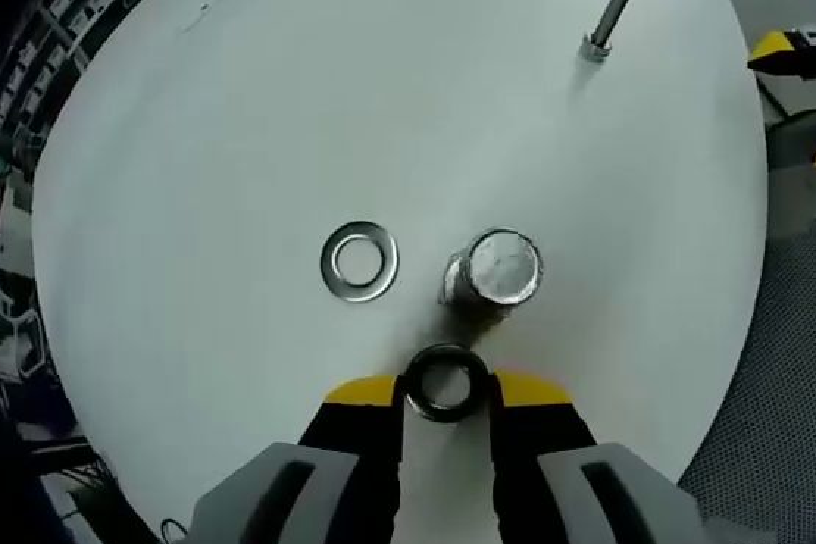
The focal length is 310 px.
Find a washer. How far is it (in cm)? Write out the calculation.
Pixel: (356, 230)
Endpoints: (359, 221), (359, 302)
Size in pixels = 302 - 221 = 81 px
Actual size: about 3.7 cm
Depth = focal length * actual size / size in pixels = 310 * 3.7 / 81 = 14.2 cm
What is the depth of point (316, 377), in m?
0.126
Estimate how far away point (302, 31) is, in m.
0.176
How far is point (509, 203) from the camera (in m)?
0.142
